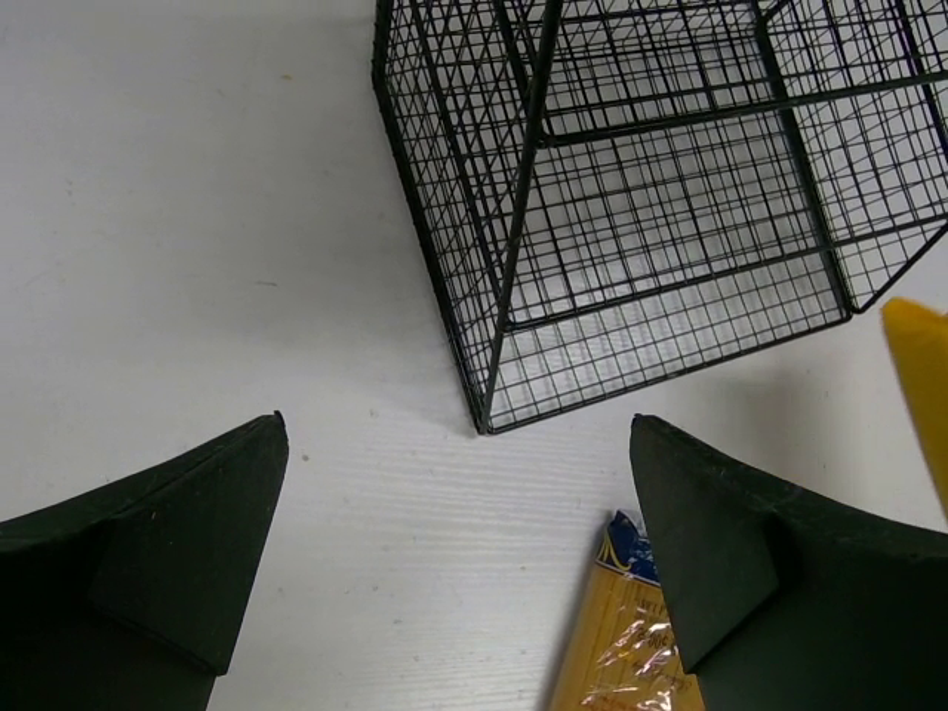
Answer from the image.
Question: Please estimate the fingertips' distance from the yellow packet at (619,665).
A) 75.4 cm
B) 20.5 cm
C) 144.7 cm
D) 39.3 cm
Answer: B) 20.5 cm

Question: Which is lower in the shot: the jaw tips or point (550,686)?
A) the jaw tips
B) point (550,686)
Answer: B) point (550,686)

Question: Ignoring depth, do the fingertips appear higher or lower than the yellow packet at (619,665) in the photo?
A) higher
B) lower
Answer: A) higher

